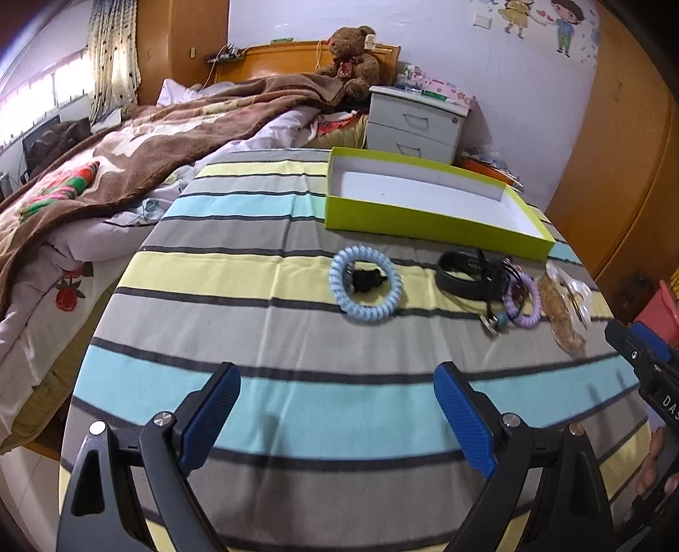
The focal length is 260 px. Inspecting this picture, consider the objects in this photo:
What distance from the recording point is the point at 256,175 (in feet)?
1.008

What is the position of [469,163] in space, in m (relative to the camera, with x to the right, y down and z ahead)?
(0.641, -0.621, 1.025)

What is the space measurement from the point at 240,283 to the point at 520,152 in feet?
5.054

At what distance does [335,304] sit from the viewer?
0.599ft

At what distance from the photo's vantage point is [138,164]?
1.404 ft

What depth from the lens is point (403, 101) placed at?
31.42 inches

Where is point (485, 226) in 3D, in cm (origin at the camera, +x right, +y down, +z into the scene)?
(15.0, -6.6, 22.5)

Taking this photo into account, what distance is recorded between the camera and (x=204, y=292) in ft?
0.584

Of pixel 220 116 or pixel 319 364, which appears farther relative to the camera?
pixel 220 116

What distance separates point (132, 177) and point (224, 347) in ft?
1.717

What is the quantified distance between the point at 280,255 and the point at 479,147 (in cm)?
139.8

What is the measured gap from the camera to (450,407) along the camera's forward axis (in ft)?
0.304

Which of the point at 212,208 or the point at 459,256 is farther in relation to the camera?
the point at 212,208

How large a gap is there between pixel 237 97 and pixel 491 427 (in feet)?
4.511

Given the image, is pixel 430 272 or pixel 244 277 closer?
pixel 244 277

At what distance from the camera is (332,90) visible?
35.92 inches

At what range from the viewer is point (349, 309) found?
0.561 feet
